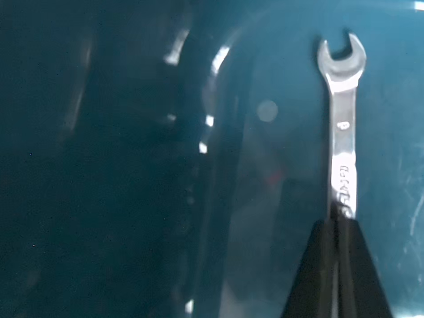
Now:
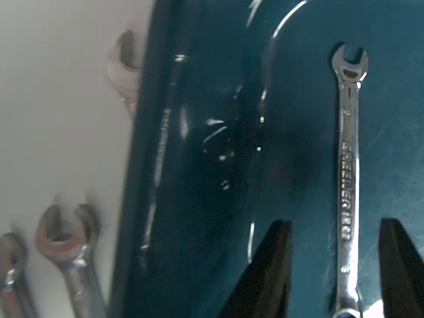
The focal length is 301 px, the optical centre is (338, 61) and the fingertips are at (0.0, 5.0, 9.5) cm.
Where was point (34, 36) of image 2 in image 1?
out of view
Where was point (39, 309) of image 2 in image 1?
out of view
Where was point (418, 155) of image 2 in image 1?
[413, 219]
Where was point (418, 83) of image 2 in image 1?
[414, 121]
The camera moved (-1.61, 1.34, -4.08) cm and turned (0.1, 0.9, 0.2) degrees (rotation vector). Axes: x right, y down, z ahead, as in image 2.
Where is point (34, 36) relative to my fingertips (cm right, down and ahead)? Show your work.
Match in image 1: out of view, so can't triangulate
Depth ≈ 15.2 cm
Right of the camera = (x - centre x) * depth / focal length = (34 - 338) * 15.2 / 301 = -15.4 cm
Down from the camera = (y - centre y) * depth / focal length = (36 - 61) * 15.2 / 301 = -1.3 cm
From the fingertips = (right, down, depth) - fingertips = (-15.4, -1.3, 15.2) - (0.0, 5.0, 9.5) = (-15.4, -6.3, 5.7) cm
Between the fingers? no
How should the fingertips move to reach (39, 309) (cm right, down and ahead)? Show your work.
Match in image 1: out of view, so can't triangulate
Depth ≈ 14.3 cm
Right of the camera ≈ -14.3 cm
Down from the camera ≈ 11.1 cm
From the fingertips = (right, down, depth) - fingertips = (-14.3, 11.1, 14.3) - (0.0, 5.0, 9.5) = (-14.3, 6.1, 4.8) cm
Between the fingers? no
